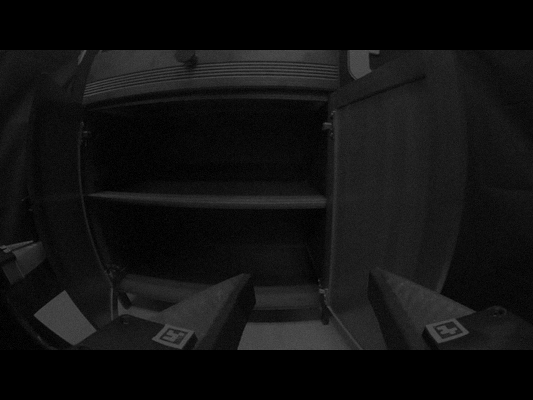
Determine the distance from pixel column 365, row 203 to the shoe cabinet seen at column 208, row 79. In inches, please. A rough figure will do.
15 inches
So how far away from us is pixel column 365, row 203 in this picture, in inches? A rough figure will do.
12 inches
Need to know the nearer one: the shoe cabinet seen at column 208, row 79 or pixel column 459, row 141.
pixel column 459, row 141
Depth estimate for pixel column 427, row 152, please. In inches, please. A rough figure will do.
7 inches
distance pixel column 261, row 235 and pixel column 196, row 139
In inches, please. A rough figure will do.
18 inches
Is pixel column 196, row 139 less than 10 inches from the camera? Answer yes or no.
no
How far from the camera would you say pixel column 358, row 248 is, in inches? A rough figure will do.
14 inches
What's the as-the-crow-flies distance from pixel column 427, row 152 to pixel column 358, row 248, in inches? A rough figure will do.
9 inches
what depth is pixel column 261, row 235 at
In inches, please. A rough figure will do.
35 inches
